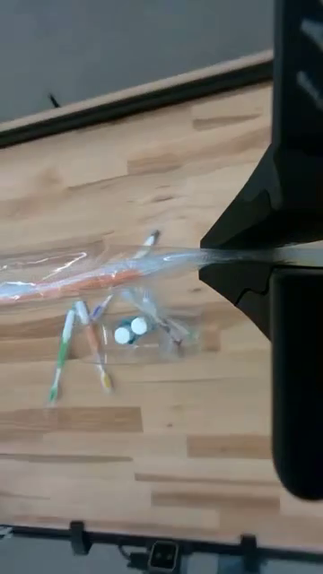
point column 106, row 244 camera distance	50.1 cm
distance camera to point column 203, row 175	46.1 cm
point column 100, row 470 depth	52.1 cm
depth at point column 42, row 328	53.4 cm
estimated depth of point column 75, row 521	53.6 cm
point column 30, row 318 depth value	53.8 cm
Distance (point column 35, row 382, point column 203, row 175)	47.5 cm
